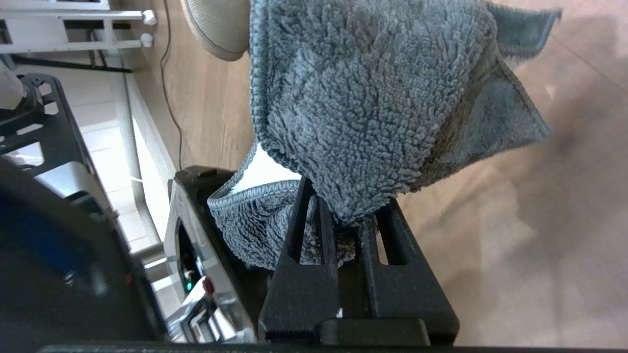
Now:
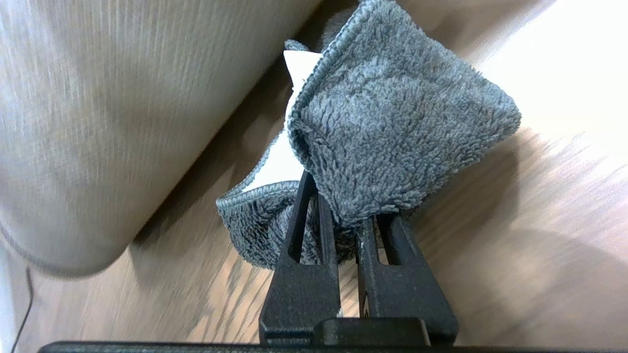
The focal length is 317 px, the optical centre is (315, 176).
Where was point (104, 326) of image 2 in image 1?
[240, 112]
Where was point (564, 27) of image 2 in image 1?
out of view
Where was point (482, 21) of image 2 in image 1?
out of view
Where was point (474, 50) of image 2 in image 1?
out of view
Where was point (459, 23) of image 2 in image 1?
out of view
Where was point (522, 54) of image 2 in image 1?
out of view
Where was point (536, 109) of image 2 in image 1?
out of view
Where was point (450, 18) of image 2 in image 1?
out of view
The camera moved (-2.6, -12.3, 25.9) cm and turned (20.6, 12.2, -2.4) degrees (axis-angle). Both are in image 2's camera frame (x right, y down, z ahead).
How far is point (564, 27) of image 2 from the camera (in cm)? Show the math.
Match in image 1: out of view, so can't triangulate
Depth ≈ 13.5 cm
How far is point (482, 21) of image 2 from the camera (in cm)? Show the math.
Match in image 1: out of view, so can't triangulate
Depth ≈ 15.7 cm
